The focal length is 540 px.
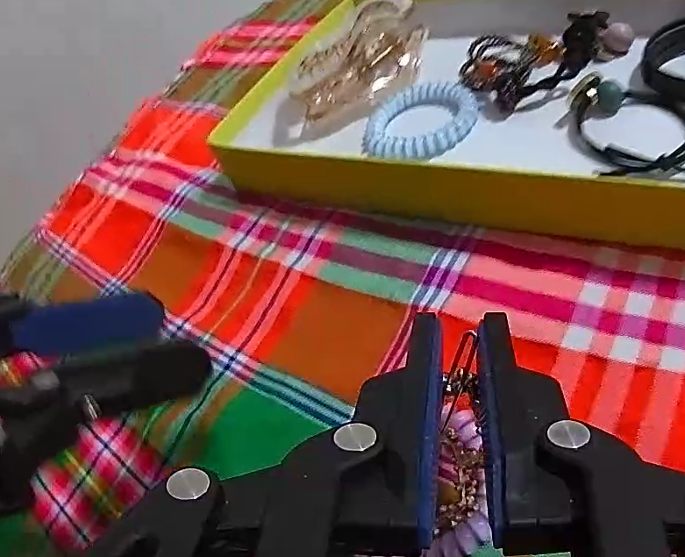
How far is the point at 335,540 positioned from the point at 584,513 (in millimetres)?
34

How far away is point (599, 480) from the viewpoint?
68 mm

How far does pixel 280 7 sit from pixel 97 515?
1.349ft

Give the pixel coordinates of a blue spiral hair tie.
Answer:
(420,120)

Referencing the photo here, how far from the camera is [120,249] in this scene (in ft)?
0.94

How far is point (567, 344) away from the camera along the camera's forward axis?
155 millimetres

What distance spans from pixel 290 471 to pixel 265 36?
0.39 metres

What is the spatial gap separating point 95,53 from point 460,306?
0.87 meters

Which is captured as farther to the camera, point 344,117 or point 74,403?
point 344,117

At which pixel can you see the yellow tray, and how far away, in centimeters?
[545,212], 17.1 centimeters

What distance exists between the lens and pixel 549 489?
0.240 feet

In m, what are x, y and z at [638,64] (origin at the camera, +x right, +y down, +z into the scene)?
(0.140, -0.101, 0.215)

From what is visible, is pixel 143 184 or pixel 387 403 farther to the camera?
pixel 143 184

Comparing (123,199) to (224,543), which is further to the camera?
(123,199)

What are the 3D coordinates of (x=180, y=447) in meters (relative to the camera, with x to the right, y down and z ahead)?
(-0.063, 0.064, 0.191)

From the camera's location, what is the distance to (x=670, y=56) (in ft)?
0.67

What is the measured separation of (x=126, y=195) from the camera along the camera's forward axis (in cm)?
31.4

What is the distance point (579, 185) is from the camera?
153mm

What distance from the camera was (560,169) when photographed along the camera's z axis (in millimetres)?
196
